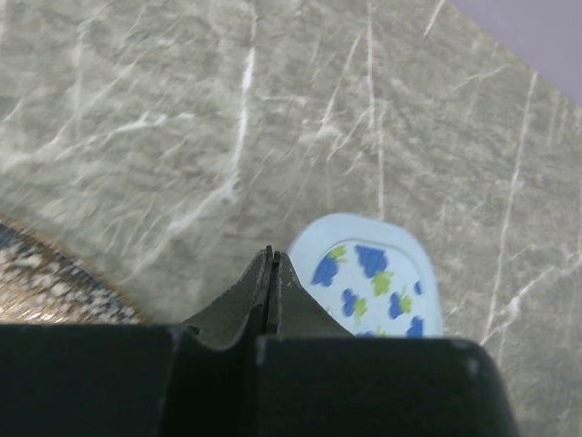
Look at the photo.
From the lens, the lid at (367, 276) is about 18.4 centimeters away.
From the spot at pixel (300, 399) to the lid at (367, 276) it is 15.8 centimeters.
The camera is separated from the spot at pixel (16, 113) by 17.5 centimeters.
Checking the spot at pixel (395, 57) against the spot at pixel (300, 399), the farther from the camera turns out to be the spot at pixel (395, 57).
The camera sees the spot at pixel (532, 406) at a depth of 31.4 centimeters.
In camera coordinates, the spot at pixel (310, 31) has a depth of 27.5 centimeters.
